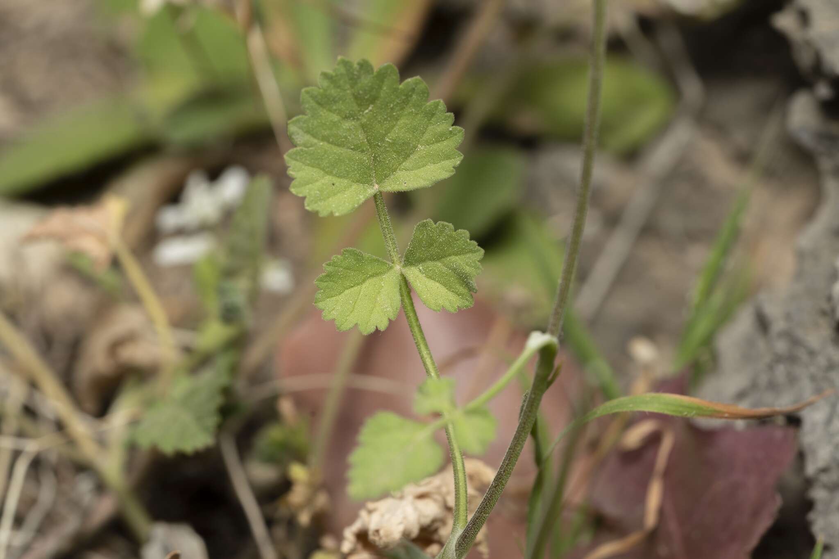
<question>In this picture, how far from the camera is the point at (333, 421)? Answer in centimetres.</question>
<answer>about 15.7 cm</answer>
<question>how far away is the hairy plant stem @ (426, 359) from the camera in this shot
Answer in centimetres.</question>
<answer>about 11.6 cm</answer>
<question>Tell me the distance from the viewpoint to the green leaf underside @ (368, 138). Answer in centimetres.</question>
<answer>about 11.7 cm</answer>
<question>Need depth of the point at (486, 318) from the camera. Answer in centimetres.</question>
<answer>about 16.7 cm</answer>
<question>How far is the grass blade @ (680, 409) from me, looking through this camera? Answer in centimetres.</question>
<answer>about 11.6 cm</answer>
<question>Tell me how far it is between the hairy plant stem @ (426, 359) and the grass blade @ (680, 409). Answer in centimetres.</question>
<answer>about 2.8 cm</answer>
